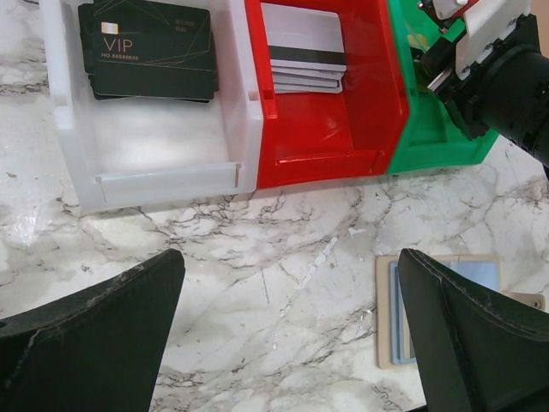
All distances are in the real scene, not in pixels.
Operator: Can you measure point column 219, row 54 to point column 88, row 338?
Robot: They're about 10.4 inches apart.
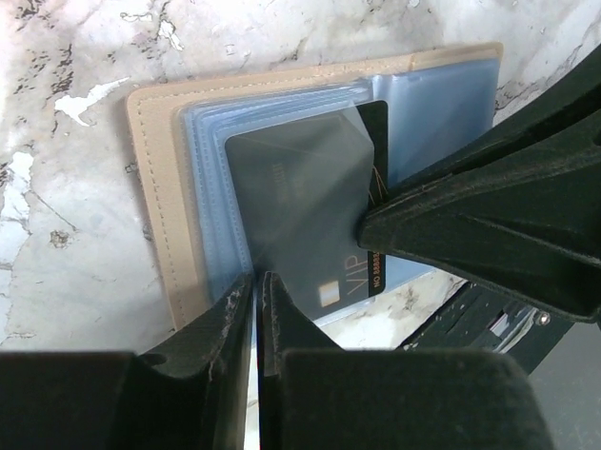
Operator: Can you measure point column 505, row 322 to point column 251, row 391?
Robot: They're about 8.4 inches apart.
